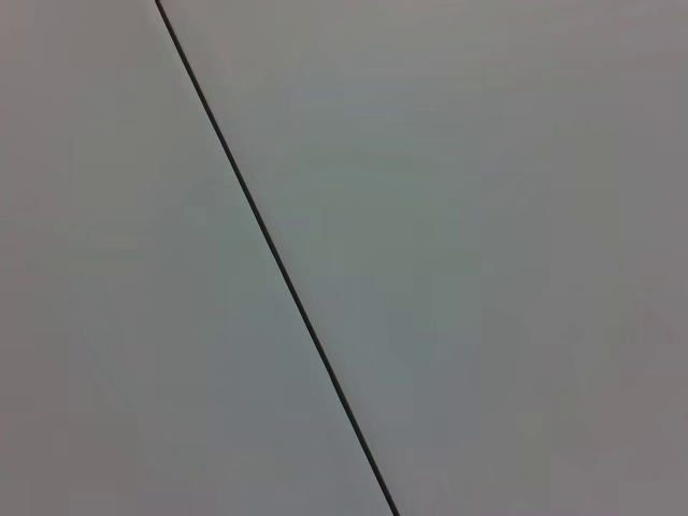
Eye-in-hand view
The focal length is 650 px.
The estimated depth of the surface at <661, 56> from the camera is 16.9 in.
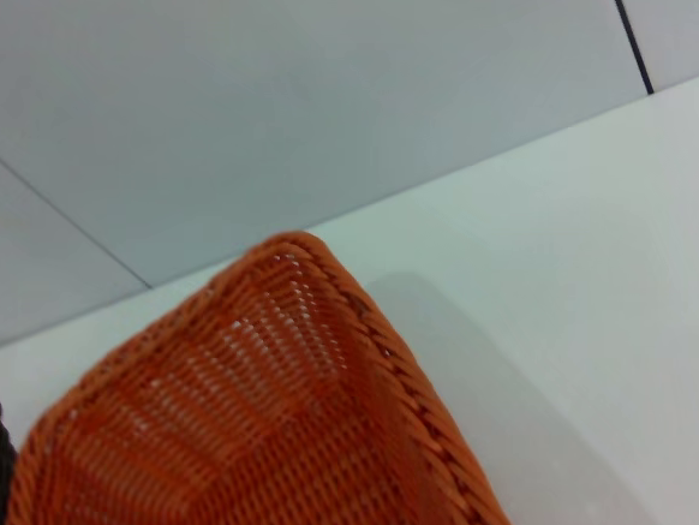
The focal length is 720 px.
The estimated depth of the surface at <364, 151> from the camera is 19.6 in.
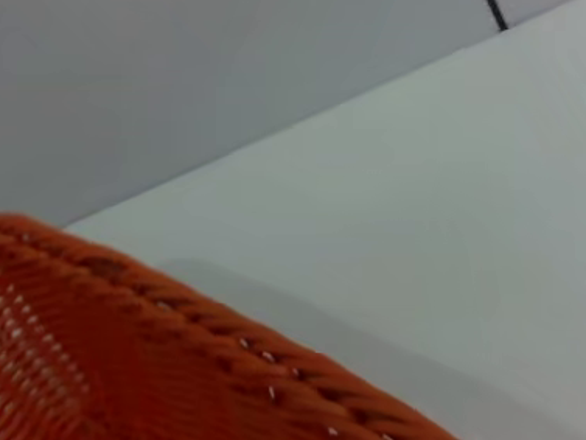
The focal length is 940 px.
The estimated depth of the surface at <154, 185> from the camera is 20.2 in.
